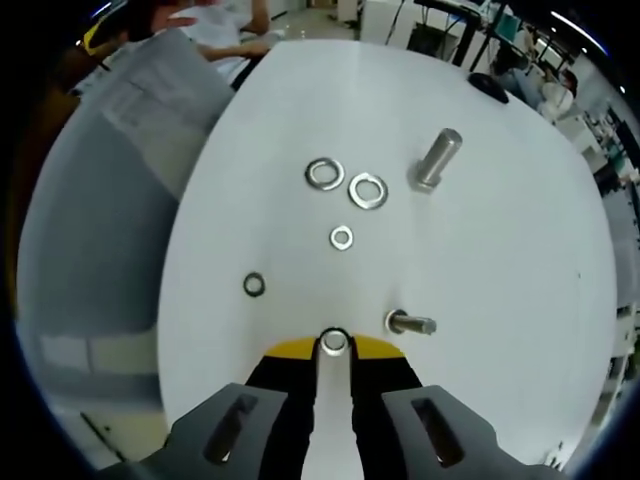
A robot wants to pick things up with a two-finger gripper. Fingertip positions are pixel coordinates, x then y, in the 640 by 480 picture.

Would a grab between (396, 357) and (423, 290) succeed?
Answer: Yes

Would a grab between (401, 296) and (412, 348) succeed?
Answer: Yes

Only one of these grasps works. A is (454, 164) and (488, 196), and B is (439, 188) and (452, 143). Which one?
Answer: B

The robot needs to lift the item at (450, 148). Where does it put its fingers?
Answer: [[416, 145], [455, 175]]

